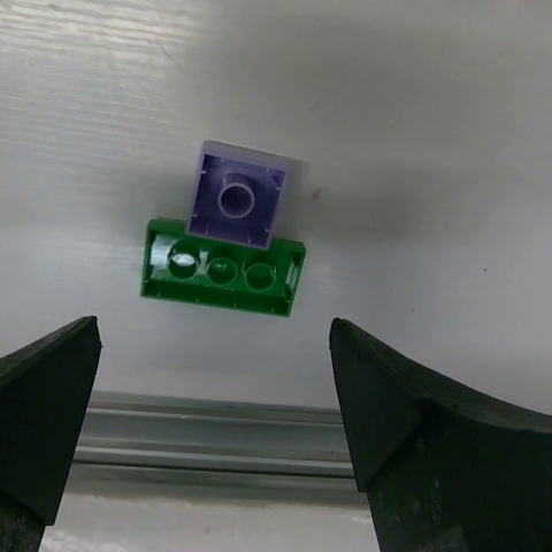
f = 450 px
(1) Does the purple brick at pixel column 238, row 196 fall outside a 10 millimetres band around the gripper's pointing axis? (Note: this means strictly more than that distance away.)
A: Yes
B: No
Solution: A
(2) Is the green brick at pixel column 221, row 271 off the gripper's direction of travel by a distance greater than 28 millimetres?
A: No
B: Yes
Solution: A
